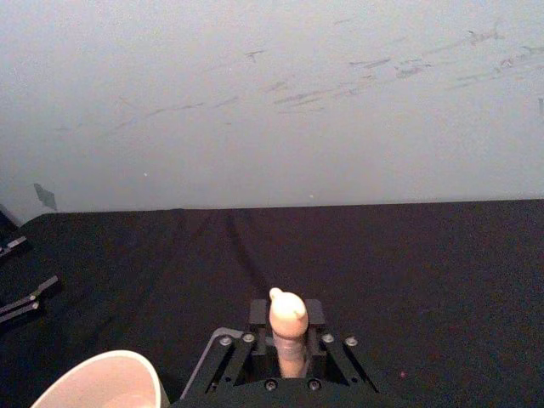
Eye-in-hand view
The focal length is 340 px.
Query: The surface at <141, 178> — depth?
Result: 0.584 m
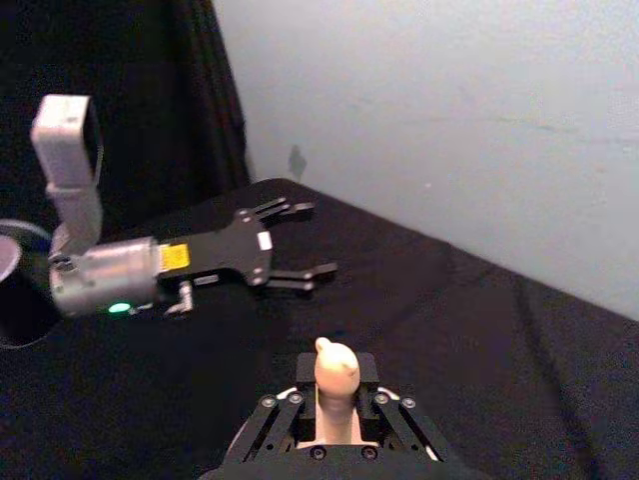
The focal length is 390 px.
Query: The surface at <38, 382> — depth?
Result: 0.404 m
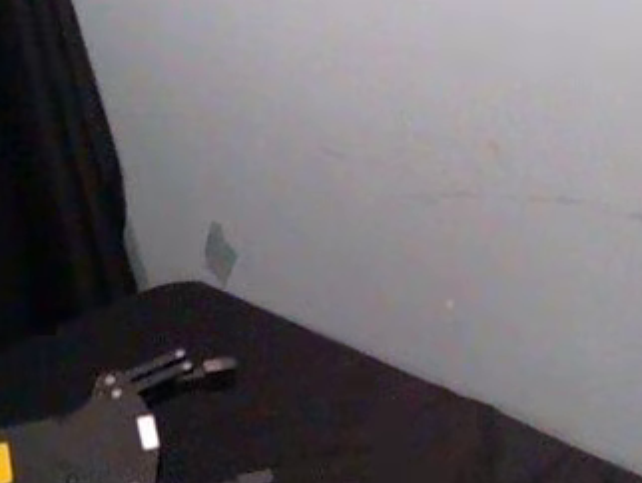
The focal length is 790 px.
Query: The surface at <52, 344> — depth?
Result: 0.793 m
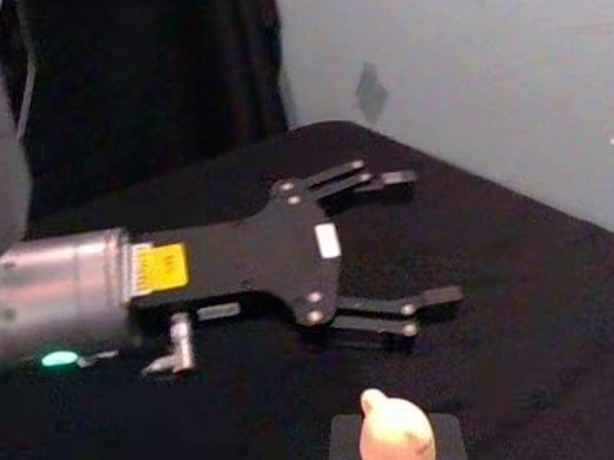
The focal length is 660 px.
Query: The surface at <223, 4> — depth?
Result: 0.850 m
